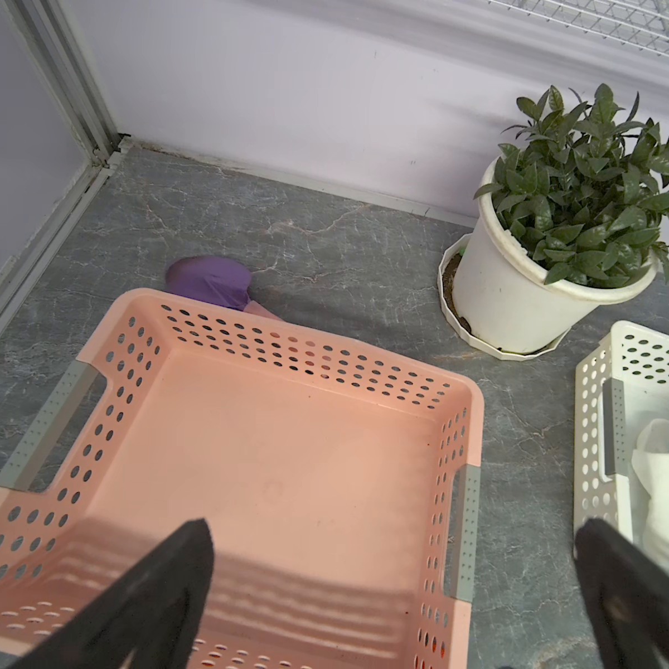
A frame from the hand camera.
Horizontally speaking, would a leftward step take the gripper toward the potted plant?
no
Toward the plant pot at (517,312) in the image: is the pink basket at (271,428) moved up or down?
up
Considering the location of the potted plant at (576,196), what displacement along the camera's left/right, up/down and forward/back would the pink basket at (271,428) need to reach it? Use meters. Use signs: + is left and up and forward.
(-0.265, 0.190, -0.026)
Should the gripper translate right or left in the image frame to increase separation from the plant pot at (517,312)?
left
